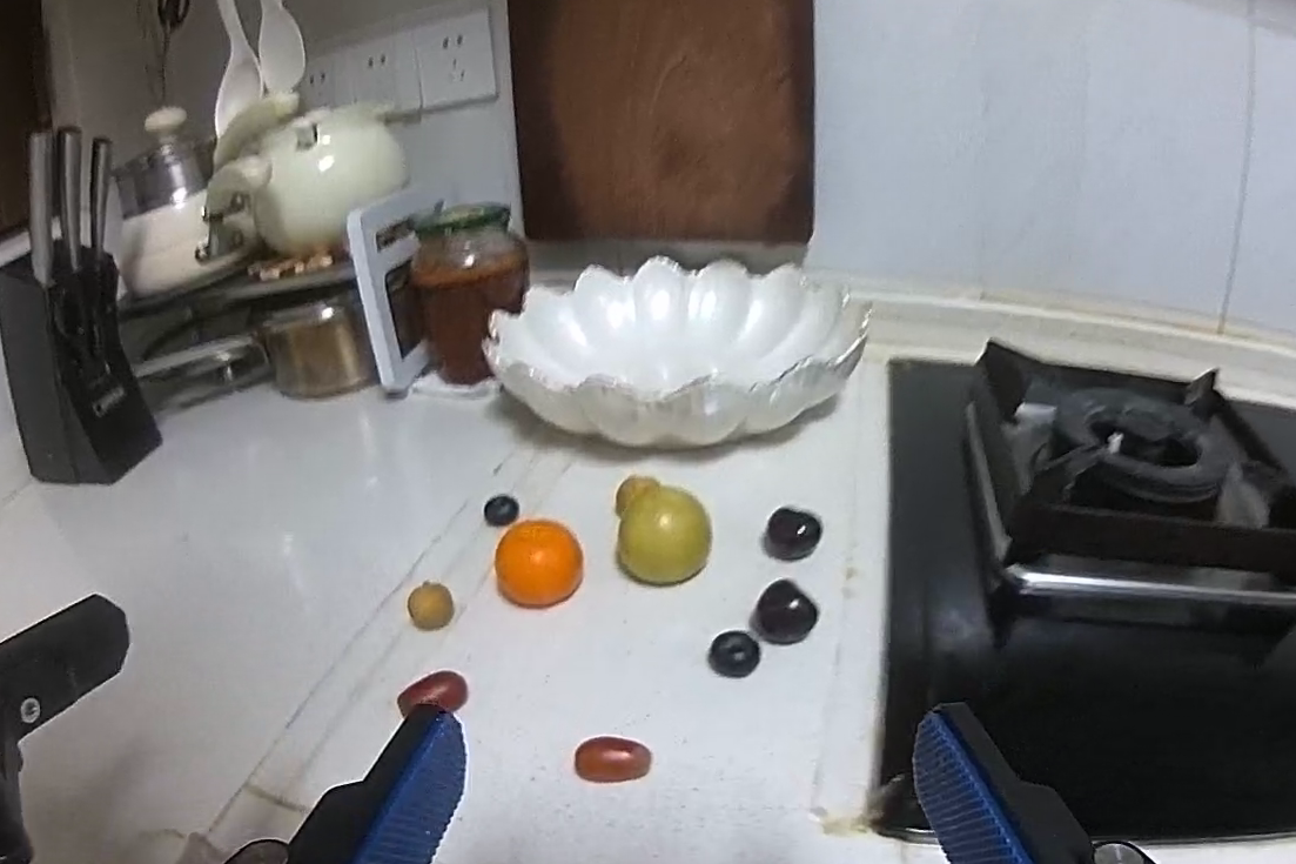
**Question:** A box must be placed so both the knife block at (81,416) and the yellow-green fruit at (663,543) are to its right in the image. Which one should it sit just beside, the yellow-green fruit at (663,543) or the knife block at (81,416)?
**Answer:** The knife block

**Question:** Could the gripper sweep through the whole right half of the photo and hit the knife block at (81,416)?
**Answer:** No

